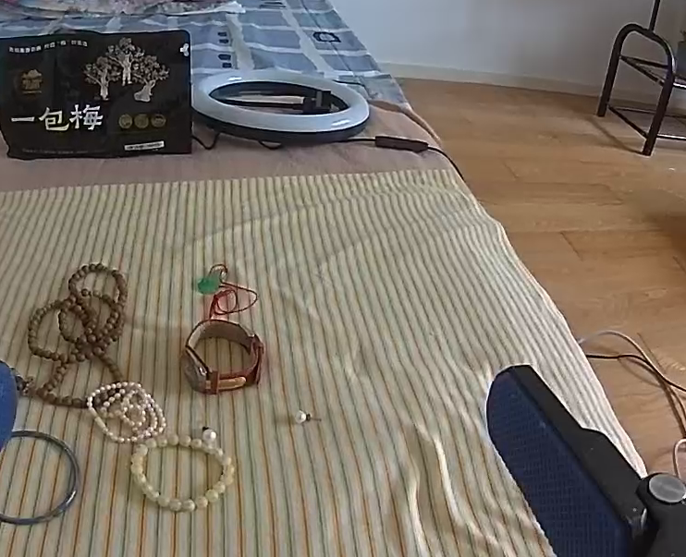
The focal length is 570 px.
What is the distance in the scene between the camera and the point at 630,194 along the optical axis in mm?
1475

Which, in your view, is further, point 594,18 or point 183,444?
point 594,18

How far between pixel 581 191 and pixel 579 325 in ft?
1.87

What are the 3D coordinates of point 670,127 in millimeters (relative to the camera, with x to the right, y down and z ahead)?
(1331, -535, 1944)

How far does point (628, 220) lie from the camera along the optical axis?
1354mm

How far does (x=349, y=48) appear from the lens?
1140 millimetres

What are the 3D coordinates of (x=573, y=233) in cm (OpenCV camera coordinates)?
(55.2, -9.1, 127.7)

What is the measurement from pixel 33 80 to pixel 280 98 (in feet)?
1.22

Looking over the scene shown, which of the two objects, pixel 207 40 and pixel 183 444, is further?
pixel 207 40

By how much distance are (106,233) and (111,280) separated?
7.1 centimetres

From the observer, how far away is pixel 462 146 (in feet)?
5.17

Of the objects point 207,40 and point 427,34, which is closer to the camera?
point 207,40

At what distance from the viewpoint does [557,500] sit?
0.09 m

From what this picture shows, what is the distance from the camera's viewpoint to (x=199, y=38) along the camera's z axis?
107.9 cm

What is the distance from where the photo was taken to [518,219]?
1.30 m

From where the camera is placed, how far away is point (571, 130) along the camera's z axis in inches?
70.74

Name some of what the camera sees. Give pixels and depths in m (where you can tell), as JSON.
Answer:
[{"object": "tiny loose bead", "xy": [303, 418], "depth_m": 0.375}, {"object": "pearl strand", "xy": [128, 409]}, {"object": "cream bead bracelet", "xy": [183, 471]}, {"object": "thin dark bangle", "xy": [30, 478]}]

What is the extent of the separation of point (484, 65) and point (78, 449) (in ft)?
6.67
